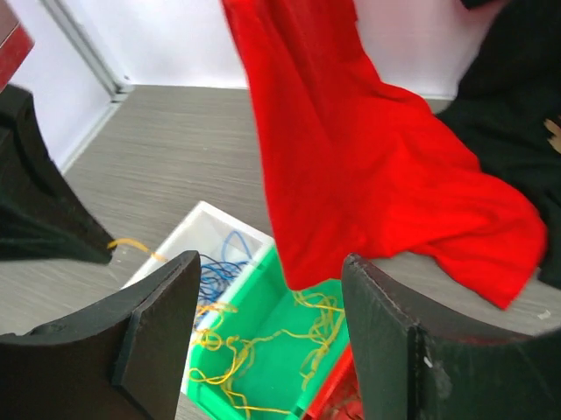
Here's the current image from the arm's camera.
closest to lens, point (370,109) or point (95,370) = point (95,370)
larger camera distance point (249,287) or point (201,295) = point (201,295)
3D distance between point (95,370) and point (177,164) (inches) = 23.9
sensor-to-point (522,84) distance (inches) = 17.8
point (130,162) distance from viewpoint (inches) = 26.7
